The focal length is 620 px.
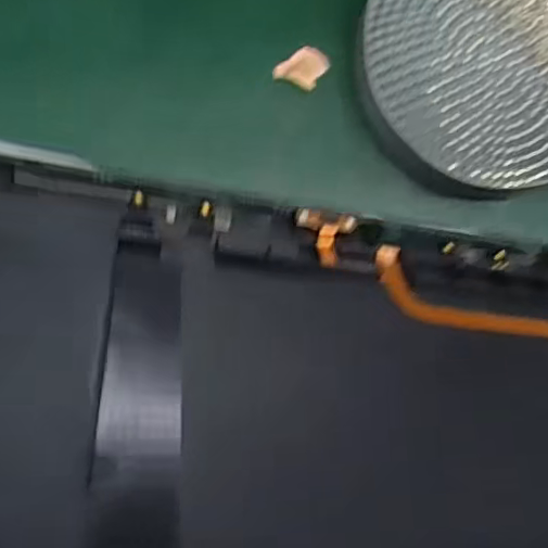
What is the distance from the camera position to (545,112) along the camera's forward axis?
0.894ft

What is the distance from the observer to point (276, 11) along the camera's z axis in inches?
10.57

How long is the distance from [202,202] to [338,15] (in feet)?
0.556

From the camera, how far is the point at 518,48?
0.900 ft

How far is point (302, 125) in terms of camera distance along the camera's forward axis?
267 millimetres

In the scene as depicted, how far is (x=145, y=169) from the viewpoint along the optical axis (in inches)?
9.76

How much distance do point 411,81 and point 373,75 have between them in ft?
0.070

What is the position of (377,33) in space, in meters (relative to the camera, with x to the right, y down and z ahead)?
(0.042, -0.098, 0.265)

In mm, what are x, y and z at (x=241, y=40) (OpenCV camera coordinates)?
(-13, -95, 265)

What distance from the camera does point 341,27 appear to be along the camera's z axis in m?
0.273

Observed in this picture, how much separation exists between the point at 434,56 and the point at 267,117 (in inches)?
2.94

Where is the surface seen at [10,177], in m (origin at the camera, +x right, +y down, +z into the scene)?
(-0.054, -0.020, 0.131)

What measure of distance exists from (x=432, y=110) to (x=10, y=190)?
0.622 ft

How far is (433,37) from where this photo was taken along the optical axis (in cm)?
27.0

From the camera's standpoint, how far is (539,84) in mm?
273

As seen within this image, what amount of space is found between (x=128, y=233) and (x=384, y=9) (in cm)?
18.8

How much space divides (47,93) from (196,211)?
141 mm

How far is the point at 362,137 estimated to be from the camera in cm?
27.0
